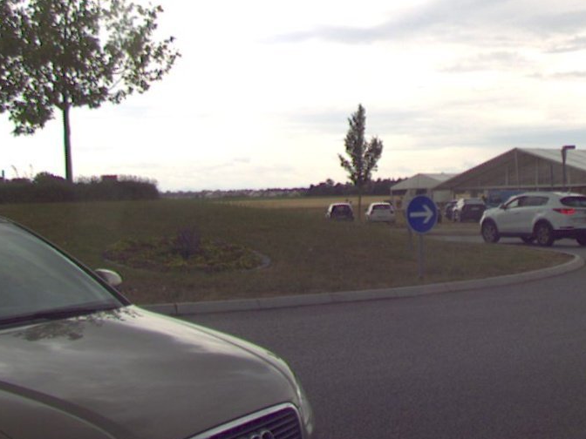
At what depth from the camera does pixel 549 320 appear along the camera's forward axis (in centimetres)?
949

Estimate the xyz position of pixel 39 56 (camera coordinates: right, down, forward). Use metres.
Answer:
(-5.37, -3.41, 18.98)

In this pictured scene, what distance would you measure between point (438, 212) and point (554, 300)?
2759mm

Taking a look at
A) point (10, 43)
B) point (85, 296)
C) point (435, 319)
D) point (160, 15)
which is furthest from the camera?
point (160, 15)

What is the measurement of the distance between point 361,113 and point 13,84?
71.3ft

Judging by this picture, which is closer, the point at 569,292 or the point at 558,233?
the point at 569,292

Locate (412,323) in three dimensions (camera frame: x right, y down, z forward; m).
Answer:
(1.30, 1.09, 9.38)

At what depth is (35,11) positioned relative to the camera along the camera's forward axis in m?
20.7

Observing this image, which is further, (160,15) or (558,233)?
(558,233)

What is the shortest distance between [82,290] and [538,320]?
21.0ft

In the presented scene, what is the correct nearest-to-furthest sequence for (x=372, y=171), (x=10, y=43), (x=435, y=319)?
(x=435, y=319) → (x=10, y=43) → (x=372, y=171)

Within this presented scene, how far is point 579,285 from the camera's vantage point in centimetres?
1301

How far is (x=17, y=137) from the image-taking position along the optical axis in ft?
63.4

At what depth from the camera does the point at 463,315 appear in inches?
390

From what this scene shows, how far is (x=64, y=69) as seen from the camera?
20888 millimetres

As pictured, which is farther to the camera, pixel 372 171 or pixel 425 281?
pixel 372 171

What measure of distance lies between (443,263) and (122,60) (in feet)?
33.5

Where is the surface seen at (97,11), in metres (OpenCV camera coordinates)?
(-4.35, -4.55, 19.82)

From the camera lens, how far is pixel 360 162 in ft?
134

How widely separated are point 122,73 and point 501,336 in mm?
14482

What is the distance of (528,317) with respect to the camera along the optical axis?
9.74 meters

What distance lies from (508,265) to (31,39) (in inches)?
501

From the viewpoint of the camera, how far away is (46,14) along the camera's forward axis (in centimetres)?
1982
